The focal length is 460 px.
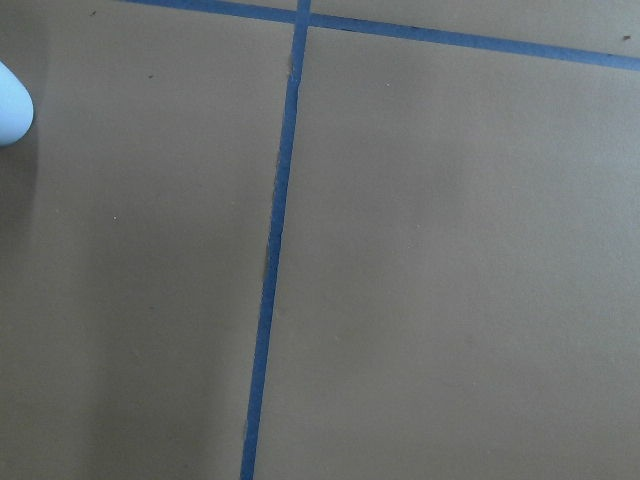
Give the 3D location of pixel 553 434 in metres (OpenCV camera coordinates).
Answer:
(0.184, 0.155, 0.365)

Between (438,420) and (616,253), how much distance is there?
0.638 ft

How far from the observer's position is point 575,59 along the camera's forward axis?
1.209 feet

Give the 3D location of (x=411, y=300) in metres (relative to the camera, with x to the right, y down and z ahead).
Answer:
(0.071, 0.049, 0.362)

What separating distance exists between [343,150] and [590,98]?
20.3cm

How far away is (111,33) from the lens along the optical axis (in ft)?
1.16

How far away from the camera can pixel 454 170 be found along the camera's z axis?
364mm

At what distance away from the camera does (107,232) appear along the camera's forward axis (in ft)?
1.16

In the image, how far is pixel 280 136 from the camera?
359 mm

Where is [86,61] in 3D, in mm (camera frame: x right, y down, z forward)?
(-180, -136, 354)

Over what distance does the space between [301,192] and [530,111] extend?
0.633ft

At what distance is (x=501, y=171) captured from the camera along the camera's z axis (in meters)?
0.37

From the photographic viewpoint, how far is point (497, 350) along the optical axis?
1.196ft

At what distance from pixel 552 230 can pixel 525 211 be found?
2.7cm

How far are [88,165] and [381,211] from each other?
0.23 metres

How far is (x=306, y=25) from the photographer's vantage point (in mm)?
360

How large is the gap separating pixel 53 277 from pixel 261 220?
0.537 ft

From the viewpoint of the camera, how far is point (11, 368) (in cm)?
35.0
